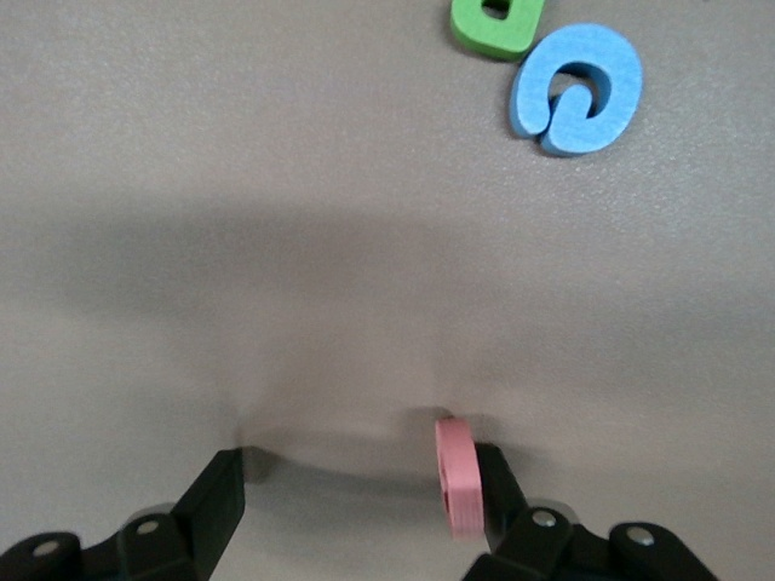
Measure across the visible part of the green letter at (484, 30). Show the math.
Physical span ≈ 2.1 cm
Edges: (452, 30), (535, 30)
Apparent span = 535 − 452 = 83 px
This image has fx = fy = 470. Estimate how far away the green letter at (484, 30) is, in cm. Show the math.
Distance = focal length × physical span / apparent span = 470 × 2.1 / 83 = 11.9 cm
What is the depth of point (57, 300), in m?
0.144
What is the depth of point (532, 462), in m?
0.148
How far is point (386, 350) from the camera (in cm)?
14.3
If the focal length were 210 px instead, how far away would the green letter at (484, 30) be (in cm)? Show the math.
Distance = focal length × physical span / apparent span = 210 × 2.1 / 83 = 5.3 cm
